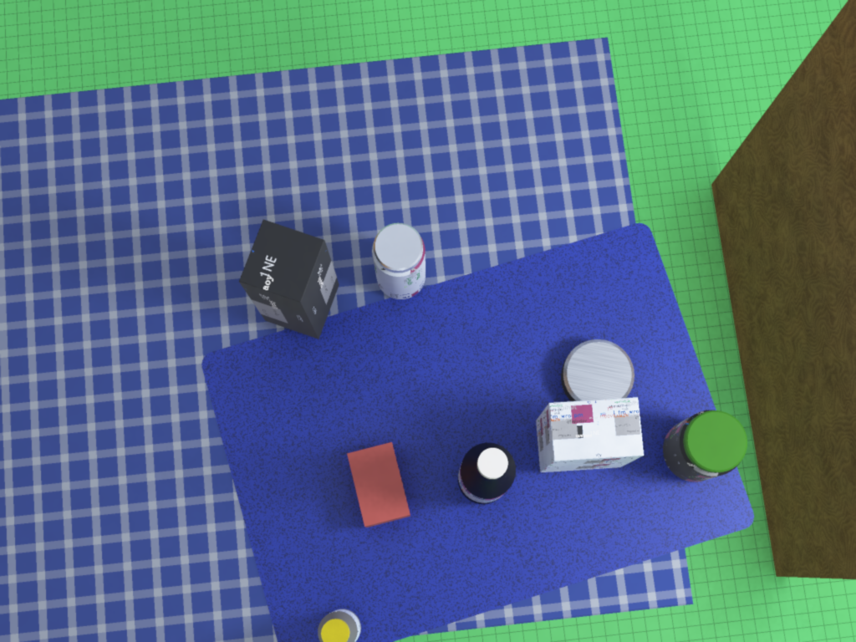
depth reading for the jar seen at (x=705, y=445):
4.2 feet
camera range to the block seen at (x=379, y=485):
4.5 feet
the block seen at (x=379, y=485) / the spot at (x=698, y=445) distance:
1.2 feet
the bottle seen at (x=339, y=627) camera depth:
4.2 feet
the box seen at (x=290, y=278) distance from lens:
4.1 feet
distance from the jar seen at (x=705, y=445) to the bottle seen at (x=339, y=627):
1.5 feet
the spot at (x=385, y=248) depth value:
4.3 feet
